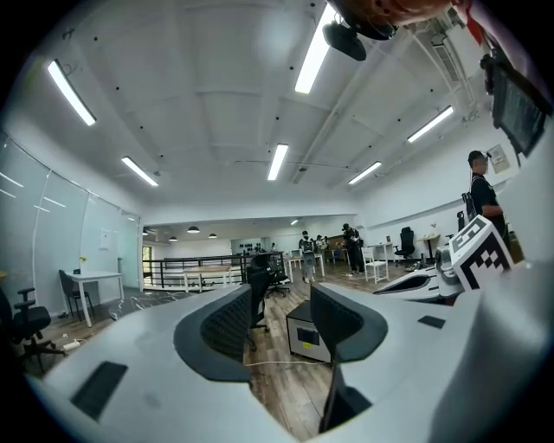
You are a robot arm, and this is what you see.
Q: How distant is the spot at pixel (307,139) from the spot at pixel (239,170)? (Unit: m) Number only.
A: 2.23
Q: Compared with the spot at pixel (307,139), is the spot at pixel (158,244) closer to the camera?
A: No.
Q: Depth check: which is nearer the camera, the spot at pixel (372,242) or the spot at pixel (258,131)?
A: spot at pixel (258,131)
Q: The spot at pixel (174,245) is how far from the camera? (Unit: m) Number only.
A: 4.32
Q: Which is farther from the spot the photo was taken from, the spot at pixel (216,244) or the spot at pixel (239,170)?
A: spot at pixel (216,244)
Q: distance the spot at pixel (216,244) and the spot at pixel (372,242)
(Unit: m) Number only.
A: 6.28
